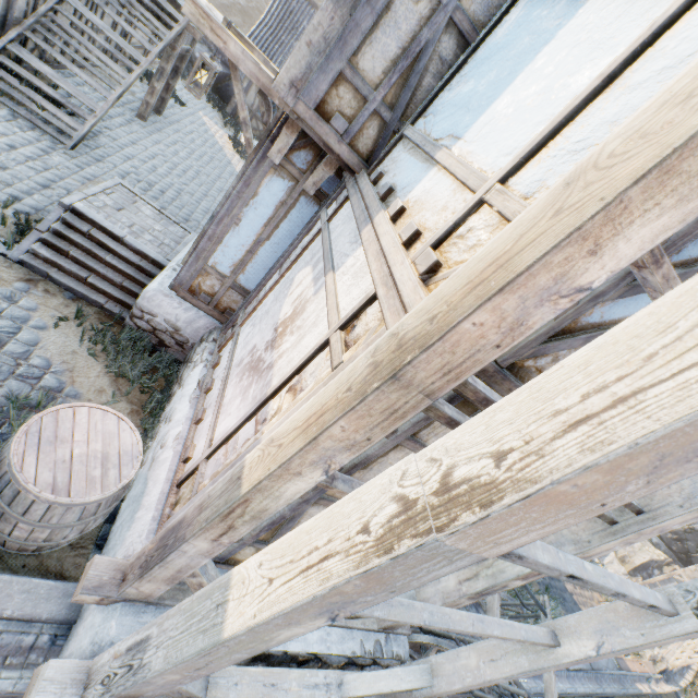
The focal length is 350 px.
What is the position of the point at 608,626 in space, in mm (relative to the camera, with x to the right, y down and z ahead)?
(1889, 2024, 2545)

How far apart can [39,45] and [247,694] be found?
11178 millimetres

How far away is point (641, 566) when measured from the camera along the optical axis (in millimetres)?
25359

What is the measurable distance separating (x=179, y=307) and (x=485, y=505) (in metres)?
5.19

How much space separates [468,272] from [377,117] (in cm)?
291

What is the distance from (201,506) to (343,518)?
55.2 inches

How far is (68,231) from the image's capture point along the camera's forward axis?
513 centimetres

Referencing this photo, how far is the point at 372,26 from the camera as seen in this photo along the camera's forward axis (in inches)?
120

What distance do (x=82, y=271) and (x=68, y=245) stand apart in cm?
40

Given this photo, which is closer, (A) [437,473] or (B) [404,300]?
(A) [437,473]

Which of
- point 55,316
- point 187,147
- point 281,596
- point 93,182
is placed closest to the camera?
point 281,596

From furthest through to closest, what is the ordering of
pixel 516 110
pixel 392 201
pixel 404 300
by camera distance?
pixel 392 201, pixel 516 110, pixel 404 300

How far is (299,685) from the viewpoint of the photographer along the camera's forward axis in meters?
3.03

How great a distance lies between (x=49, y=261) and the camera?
16.4ft

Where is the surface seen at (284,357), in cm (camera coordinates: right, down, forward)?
(-54, 7, 290)

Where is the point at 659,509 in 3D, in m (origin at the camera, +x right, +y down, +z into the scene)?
(2.34, 1.22, 2.64)

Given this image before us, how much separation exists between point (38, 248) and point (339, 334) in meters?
5.23

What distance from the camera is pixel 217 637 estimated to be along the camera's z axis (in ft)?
4.59

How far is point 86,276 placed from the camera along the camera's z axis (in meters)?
5.17

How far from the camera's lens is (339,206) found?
147 inches

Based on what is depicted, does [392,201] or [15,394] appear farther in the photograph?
[15,394]

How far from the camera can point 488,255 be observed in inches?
50.2

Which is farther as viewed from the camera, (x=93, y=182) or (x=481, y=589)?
(x=93, y=182)
